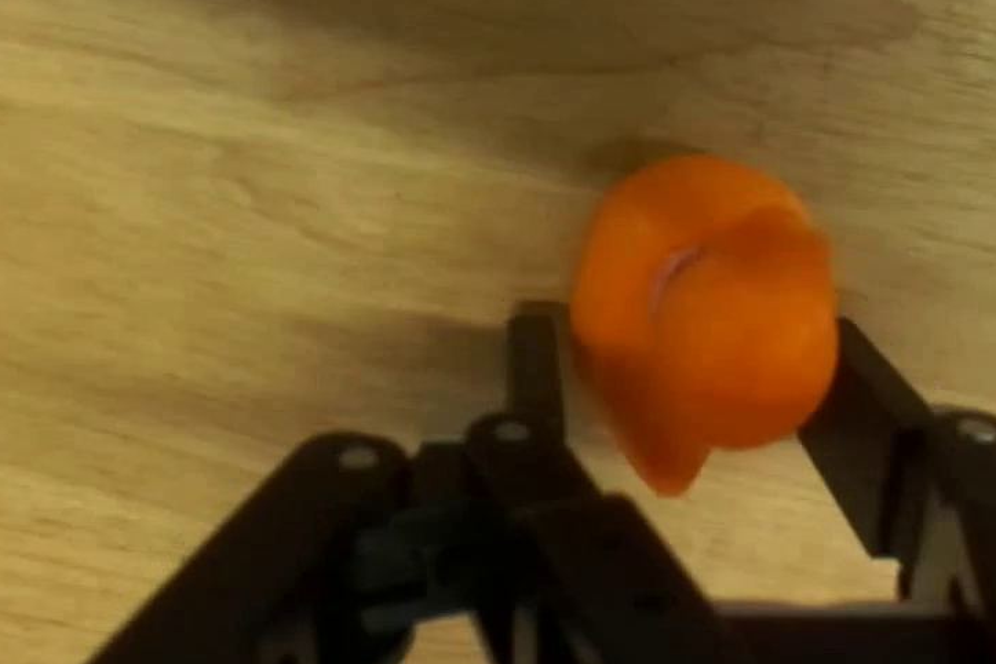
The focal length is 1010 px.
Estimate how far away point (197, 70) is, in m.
0.162
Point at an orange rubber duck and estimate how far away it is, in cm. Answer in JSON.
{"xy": [704, 291], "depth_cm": 13.6}
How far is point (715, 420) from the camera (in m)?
0.139
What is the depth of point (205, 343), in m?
0.178
